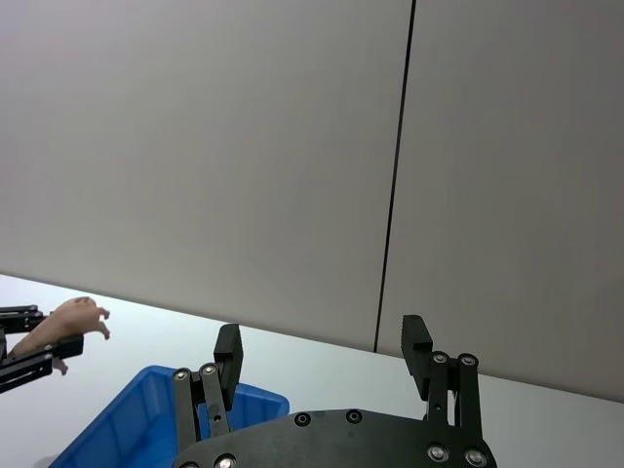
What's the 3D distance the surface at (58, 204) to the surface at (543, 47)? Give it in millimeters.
Roughly 725mm.
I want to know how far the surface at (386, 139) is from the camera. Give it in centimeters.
Roughly 46.2cm.
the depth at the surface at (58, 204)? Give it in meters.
0.646m, roughly.
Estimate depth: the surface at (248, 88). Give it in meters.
The surface at (248, 88) sits about 0.486m away.
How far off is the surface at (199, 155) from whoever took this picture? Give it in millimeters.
Approximately 540mm.
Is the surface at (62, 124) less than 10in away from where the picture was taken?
nope
